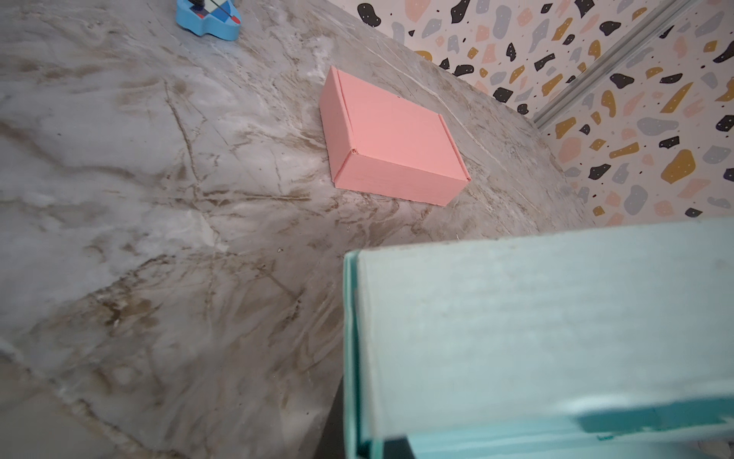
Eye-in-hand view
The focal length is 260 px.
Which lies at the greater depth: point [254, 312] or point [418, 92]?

As for point [254, 312] and point [418, 92], the farther away is point [418, 92].

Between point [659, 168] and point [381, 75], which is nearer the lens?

Out of point [381, 75] and point [659, 168], closest to the camera is point [381, 75].

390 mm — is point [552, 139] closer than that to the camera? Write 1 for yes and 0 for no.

0

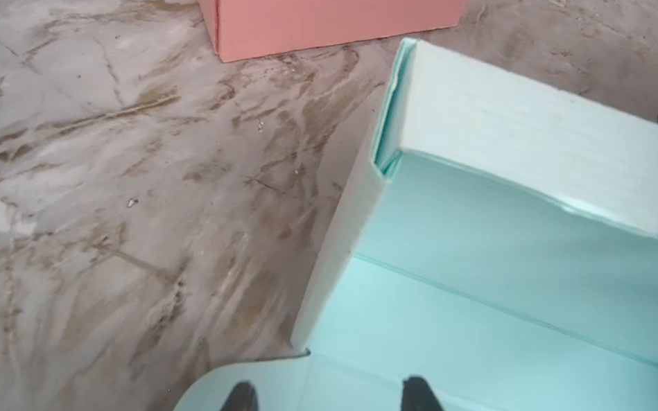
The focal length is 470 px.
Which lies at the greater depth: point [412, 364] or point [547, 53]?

As for point [412, 364] and point [547, 53], the farther away is point [547, 53].

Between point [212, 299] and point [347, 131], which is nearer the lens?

Out of point [347, 131] and point [212, 299], closest to the camera is point [212, 299].

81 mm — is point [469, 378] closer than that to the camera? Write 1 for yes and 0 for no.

0

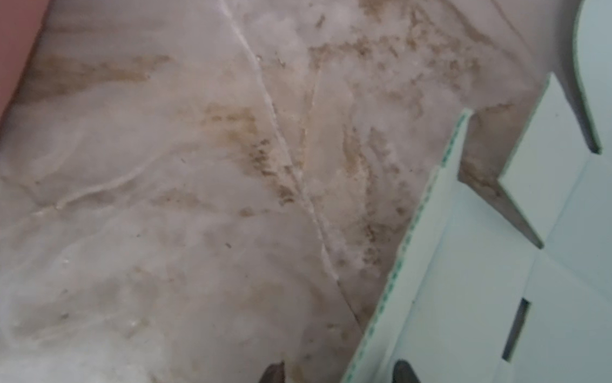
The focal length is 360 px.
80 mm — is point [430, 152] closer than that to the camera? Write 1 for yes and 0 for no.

0

